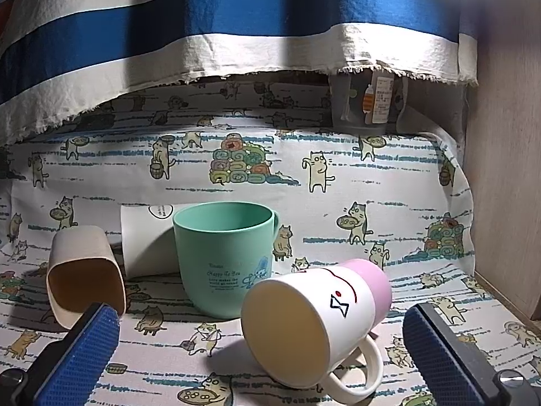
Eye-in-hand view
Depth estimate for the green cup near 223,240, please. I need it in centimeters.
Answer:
26.4 cm
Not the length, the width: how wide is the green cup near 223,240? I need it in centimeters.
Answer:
8.0 cm
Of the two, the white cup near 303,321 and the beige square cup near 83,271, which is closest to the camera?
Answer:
the white cup
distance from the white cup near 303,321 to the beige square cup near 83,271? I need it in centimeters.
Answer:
24.1 cm
